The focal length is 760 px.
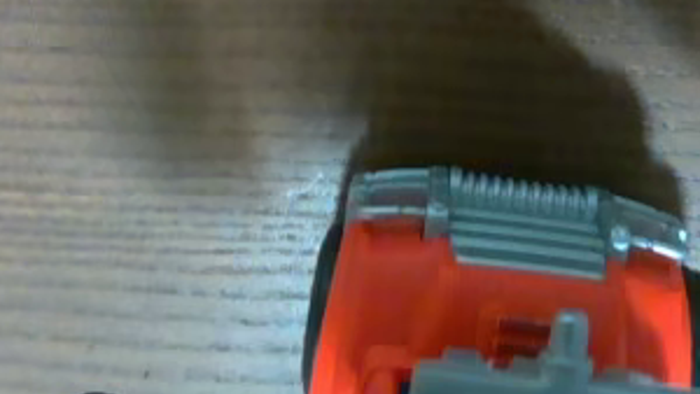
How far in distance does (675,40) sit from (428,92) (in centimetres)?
4.5

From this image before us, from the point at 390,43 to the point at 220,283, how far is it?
58mm

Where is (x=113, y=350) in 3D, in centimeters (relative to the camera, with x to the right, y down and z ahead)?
(-4.6, 3.1, 16.3)

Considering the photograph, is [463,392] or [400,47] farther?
[400,47]

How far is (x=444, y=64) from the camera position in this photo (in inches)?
5.29

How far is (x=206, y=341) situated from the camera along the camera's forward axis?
159mm

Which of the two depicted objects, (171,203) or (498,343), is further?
(171,203)

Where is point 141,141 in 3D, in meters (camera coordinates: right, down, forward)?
(-0.037, -0.010, 0.147)

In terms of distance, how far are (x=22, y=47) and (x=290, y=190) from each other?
5.3cm

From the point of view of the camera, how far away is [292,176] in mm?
146

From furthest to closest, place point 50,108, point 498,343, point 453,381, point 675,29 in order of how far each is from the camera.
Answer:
1. point 50,108
2. point 675,29
3. point 498,343
4. point 453,381

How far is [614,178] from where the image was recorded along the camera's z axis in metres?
0.136

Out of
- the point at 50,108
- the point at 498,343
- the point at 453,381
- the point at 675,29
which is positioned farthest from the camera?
the point at 50,108

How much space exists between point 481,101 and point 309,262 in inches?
1.81

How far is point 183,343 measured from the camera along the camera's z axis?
0.525 ft

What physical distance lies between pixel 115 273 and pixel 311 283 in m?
0.038

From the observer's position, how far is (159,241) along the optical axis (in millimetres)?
153

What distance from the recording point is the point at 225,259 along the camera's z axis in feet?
0.502

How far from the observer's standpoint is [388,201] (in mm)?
114

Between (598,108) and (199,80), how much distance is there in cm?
7.2

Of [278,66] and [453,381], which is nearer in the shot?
[453,381]

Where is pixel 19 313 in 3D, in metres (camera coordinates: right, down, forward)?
(-0.064, 0.023, 0.163)

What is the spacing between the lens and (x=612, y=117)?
5.23 inches
